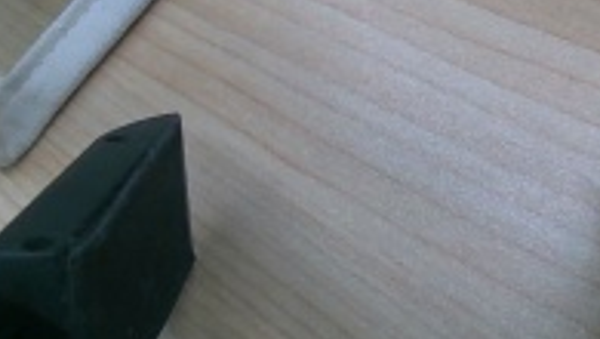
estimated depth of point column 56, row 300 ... 0.07 meters
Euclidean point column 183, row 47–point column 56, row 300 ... 0.07 meters
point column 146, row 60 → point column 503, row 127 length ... 0.07 meters
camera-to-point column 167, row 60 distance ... 0.13 meters
